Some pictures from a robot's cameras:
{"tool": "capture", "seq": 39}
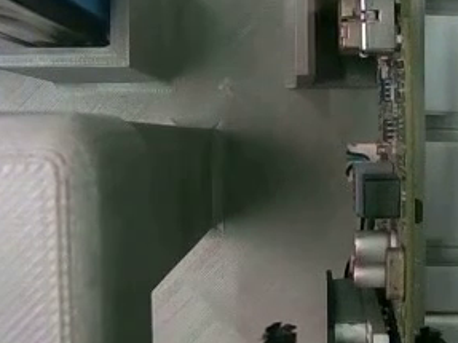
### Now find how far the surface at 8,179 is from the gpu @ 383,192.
7.9 cm

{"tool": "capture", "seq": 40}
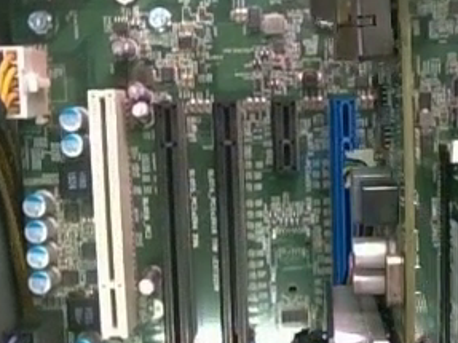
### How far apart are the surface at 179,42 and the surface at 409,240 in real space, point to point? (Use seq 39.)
10.7 cm

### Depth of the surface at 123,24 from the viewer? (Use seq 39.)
15.5 cm

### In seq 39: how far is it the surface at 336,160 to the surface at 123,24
7.4 cm

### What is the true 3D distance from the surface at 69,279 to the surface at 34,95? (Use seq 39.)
15.4 cm

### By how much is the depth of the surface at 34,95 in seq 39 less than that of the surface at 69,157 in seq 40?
3.5 cm

